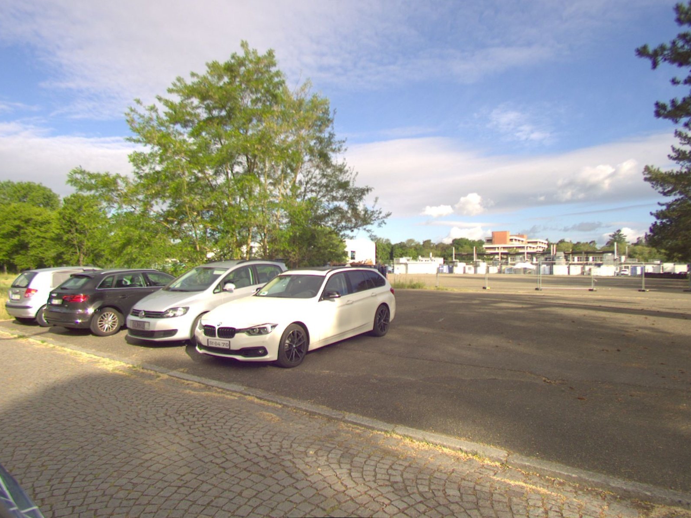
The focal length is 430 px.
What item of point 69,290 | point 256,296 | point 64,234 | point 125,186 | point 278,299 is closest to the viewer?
point 278,299

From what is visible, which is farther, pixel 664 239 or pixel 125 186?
pixel 664 239

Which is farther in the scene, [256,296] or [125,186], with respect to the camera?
[125,186]

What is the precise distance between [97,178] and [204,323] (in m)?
12.4

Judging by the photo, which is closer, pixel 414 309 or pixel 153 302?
pixel 153 302

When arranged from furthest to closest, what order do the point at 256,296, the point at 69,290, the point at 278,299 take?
the point at 69,290
the point at 256,296
the point at 278,299

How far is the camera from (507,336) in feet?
28.7

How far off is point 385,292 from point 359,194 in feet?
41.8

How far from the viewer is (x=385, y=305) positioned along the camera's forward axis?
29.8 ft

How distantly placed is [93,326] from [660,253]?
164ft

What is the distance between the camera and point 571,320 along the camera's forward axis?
10621mm

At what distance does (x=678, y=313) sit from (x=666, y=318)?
4.17 ft

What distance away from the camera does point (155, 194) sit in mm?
15444

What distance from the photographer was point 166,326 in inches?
303

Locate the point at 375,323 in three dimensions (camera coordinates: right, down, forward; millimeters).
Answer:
(592, 1235, 8552)

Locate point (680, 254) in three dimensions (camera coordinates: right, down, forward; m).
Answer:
(29.84, -0.38, 39.04)

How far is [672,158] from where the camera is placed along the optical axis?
1627 inches

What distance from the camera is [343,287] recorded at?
7949mm

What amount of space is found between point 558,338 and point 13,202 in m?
94.7

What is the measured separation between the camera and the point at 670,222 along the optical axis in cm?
3783

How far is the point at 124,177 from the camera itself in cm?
1540

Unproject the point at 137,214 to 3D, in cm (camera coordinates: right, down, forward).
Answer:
(-777, -161, 1594)

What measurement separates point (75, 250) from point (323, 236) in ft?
180
